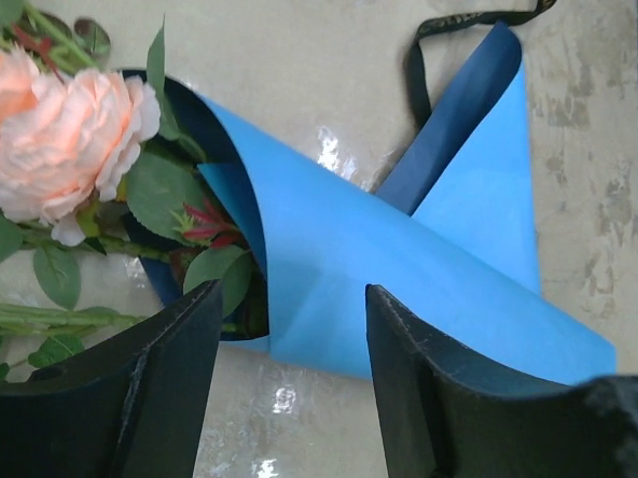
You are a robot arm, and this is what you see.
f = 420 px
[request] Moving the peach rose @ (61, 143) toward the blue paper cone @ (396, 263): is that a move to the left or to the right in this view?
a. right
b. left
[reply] a
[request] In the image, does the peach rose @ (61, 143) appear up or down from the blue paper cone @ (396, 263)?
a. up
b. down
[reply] a
